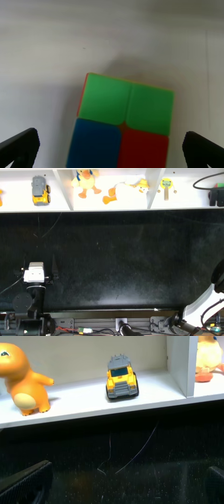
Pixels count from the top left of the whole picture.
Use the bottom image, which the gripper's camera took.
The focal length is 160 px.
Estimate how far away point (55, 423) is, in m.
0.482
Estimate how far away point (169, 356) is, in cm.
38.3
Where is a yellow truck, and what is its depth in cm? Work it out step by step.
Location: (122, 378)
Edge pixels: (107, 378), (135, 374)
Span in the image = √((135 - 107)² + (378 - 374)²) = 28 px
Actual span ≈ 5.7 cm
Distance from the camera = focal length · actual span / span in the image = 160 · 5.7 / 28 = 32.6 cm
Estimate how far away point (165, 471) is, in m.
0.271
